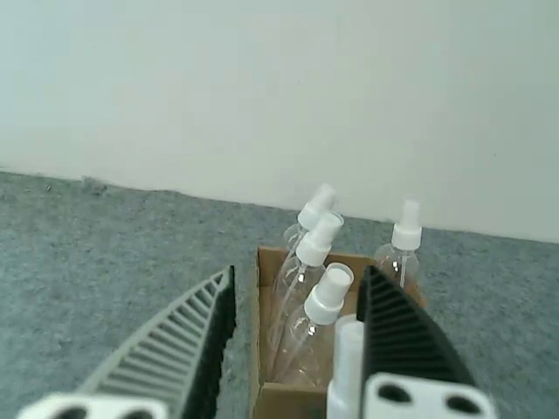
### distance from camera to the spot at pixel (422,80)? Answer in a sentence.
From where the picture was taken, the spot at pixel (422,80) is about 49.1 cm away.

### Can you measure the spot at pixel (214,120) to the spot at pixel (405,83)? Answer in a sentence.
The spot at pixel (214,120) and the spot at pixel (405,83) are 25.0 cm apart.

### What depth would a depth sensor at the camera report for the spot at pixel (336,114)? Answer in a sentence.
The scene depth at the spot at pixel (336,114) is 52.1 cm.

